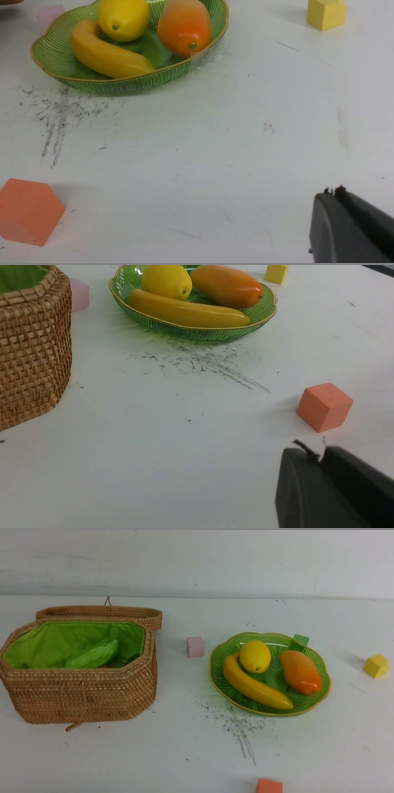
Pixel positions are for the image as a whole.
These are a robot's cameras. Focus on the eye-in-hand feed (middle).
What does the orange cube at (323,406) measure across? A rough figure will do. Say it as you would aloud.
Answer: five centimetres
